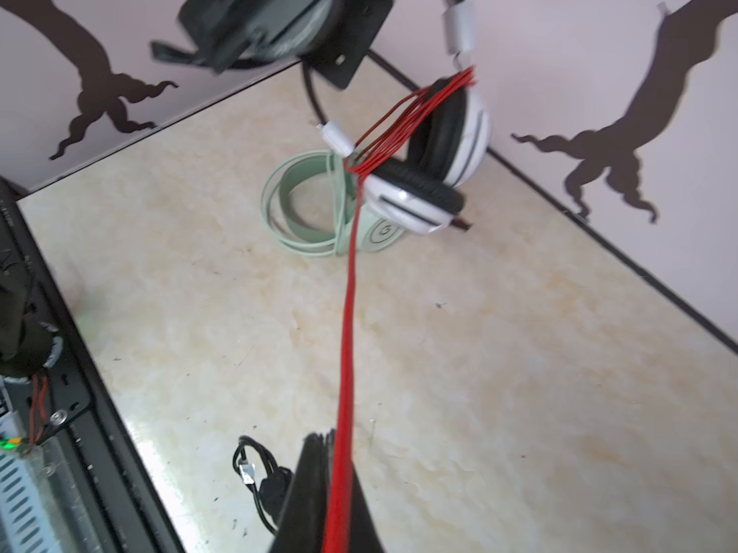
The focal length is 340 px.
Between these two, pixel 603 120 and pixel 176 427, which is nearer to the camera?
pixel 176 427

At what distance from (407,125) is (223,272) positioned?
0.320 meters

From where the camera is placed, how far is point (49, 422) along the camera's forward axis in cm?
34.9

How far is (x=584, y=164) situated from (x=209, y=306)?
64.0cm

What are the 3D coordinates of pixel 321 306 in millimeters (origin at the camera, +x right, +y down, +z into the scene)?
(-71, 39, 479)

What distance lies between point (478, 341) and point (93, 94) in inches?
28.19

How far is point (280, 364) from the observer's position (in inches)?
17.21

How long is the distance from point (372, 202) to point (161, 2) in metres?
0.499

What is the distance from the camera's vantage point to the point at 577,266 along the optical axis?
58.6cm

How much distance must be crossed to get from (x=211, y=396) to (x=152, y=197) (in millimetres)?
316

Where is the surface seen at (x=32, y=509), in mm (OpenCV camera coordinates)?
(-359, 235, 324)

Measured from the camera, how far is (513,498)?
43.1 centimetres

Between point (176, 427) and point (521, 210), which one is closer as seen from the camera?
point (176, 427)

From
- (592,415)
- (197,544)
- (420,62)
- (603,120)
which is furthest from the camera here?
(420,62)

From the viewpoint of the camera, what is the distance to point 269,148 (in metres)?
0.576

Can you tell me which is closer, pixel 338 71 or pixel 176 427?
pixel 338 71

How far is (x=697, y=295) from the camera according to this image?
0.608 m

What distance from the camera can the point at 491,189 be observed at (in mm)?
624

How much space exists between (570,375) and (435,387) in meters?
0.192

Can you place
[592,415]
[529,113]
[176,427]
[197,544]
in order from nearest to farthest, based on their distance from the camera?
[197,544], [176,427], [592,415], [529,113]

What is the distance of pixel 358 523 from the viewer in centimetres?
6.5

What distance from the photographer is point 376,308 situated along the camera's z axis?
0.493 m

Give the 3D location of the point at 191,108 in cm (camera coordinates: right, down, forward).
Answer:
(-37.3, -32.9, 64.1)
